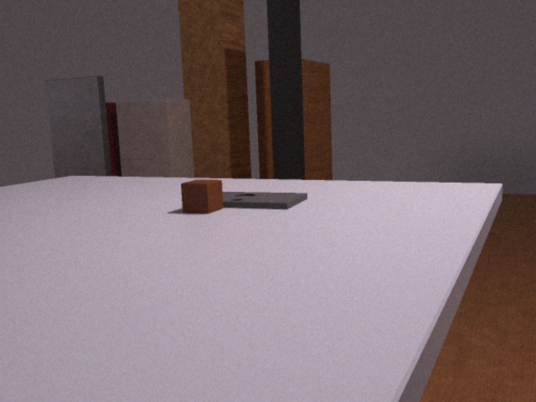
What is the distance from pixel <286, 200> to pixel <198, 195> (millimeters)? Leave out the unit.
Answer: 123
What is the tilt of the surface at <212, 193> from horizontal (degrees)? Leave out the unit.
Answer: 90
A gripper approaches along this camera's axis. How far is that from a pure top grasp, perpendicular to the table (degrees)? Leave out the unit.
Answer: 81
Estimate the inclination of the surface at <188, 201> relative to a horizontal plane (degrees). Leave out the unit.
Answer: 90
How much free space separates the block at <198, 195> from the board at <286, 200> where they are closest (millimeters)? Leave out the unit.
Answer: 6
